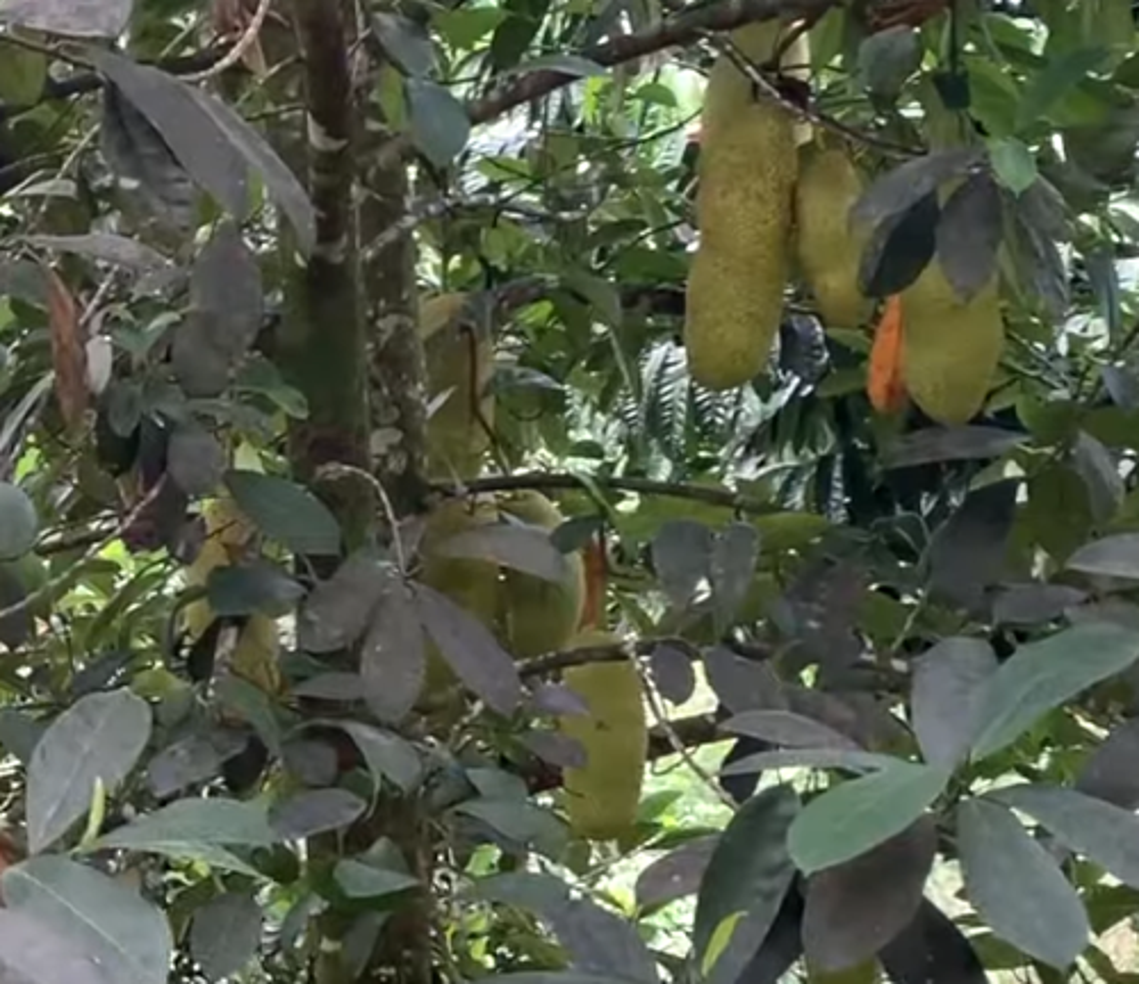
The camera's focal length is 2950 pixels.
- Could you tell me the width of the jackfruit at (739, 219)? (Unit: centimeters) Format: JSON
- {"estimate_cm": 9.9}
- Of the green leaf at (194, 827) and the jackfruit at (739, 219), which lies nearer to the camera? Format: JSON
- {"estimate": "green leaf"}
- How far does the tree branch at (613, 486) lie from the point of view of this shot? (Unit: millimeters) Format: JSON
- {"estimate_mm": 3399}
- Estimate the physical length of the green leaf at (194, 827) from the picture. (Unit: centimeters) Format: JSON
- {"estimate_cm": 13.0}
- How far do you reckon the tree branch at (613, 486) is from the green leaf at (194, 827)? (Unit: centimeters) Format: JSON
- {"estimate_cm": 124.6}
